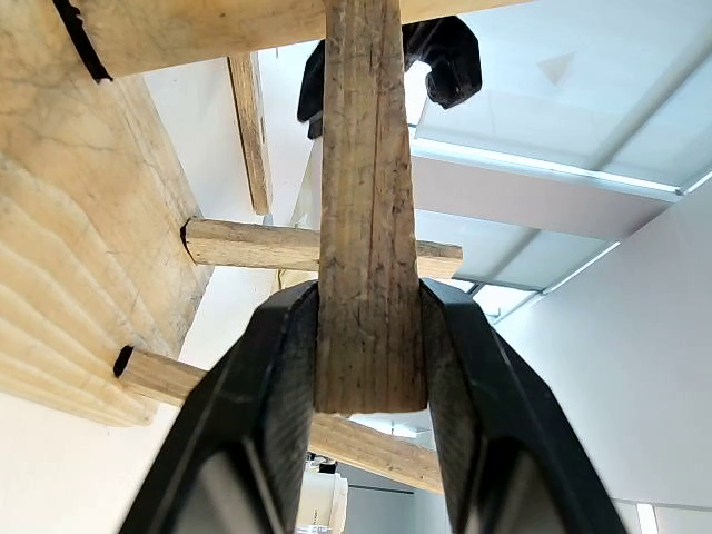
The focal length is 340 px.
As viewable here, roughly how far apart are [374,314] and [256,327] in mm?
33

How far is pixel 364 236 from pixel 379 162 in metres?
0.025

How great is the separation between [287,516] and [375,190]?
8.5 centimetres

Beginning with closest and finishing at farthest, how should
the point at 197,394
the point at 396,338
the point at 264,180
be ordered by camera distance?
the point at 197,394, the point at 396,338, the point at 264,180

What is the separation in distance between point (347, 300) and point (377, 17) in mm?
100

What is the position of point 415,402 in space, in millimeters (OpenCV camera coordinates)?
(13, 31, 85)

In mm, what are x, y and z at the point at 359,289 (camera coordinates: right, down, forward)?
(-1, 3, 94)

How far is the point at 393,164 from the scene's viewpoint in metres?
0.105

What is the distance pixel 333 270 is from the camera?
0.313 feet

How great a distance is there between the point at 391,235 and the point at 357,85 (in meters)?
0.053

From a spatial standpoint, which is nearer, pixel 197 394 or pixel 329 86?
pixel 197 394

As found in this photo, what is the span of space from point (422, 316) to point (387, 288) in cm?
1.2

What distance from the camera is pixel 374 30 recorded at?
11.5 centimetres

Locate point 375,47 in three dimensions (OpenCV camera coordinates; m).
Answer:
(0.004, -0.078, 0.114)

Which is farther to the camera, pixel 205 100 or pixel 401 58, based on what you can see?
pixel 205 100

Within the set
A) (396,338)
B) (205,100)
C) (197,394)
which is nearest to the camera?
(197,394)

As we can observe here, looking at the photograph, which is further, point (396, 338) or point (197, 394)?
point (396, 338)

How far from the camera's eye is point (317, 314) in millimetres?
92

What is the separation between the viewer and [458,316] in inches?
2.76

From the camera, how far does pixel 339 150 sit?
106 millimetres

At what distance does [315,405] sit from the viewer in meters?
0.086

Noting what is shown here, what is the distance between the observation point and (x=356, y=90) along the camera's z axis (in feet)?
0.363

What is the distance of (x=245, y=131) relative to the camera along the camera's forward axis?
0.349 meters
